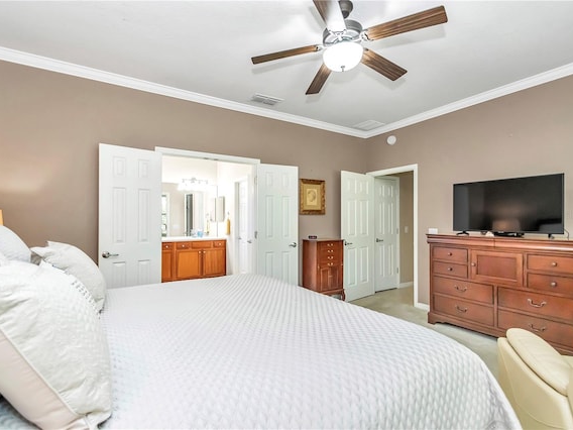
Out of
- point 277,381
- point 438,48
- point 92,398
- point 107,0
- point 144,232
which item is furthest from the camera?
point 144,232

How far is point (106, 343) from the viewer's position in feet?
3.15

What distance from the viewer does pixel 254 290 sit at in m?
2.17

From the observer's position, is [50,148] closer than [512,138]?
Yes

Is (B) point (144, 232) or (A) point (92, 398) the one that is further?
(B) point (144, 232)

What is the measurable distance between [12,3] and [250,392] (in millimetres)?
2954

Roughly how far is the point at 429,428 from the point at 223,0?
103 inches

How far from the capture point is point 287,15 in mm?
2169

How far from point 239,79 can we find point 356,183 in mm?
2539

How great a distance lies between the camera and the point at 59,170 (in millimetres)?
2820

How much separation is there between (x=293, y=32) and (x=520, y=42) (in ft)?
6.41

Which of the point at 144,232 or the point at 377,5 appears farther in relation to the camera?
the point at 144,232

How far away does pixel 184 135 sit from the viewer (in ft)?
11.5

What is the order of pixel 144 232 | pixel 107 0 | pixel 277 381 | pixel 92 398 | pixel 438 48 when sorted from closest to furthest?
pixel 92 398, pixel 277 381, pixel 107 0, pixel 438 48, pixel 144 232

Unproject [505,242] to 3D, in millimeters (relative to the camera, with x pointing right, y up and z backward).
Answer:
(2200, -279, -3003)

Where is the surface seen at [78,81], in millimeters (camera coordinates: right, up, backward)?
(-2122, 1359, -2910)

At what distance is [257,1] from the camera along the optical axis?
2.03 m

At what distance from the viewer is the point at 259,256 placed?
12.8ft

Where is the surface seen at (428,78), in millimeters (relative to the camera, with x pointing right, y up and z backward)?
(1519, 1471, -3191)

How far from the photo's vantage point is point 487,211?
3.34 metres

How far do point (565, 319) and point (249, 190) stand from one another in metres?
3.66

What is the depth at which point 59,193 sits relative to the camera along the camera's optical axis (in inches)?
111

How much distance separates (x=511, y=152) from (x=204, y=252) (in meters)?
4.88
